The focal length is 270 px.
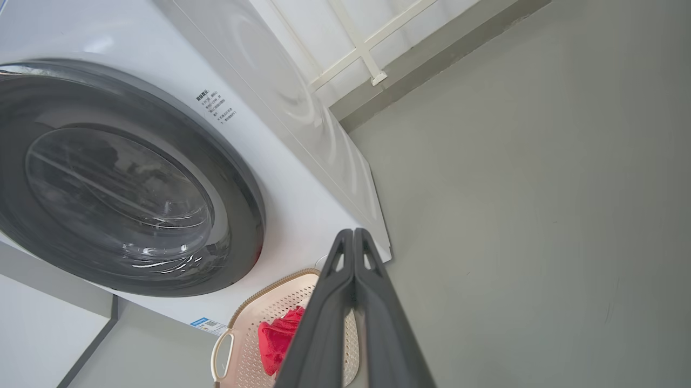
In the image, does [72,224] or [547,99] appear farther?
[547,99]

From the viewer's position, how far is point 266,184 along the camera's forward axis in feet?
1.489

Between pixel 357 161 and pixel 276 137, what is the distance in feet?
1.436

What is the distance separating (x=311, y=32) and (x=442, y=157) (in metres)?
0.830

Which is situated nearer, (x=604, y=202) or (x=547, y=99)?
(x=604, y=202)

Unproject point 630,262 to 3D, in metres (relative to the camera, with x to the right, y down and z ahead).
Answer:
(0.428, 0.070, 0.376)

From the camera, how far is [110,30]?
29.8 cm

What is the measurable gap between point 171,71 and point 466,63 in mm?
1065

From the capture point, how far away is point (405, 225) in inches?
27.51

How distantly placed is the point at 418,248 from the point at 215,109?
49.7cm

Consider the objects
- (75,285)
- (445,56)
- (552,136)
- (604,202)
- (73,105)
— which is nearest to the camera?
(73,105)

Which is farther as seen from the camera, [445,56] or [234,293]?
[445,56]

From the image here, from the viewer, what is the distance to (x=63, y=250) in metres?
0.508

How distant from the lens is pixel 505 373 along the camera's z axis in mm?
390

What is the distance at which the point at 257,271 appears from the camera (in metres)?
0.610

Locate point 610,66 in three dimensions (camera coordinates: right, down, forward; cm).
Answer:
(64.6, -36.3, 60.5)

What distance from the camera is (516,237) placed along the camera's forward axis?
505 millimetres

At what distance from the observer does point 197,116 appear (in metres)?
0.368

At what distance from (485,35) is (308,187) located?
104.0 centimetres

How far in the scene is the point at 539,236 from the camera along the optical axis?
48.0cm

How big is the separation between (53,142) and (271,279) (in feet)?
1.504

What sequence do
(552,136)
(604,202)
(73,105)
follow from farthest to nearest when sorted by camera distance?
(552,136), (604,202), (73,105)

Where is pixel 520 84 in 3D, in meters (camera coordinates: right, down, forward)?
(0.519, -0.389, 0.768)
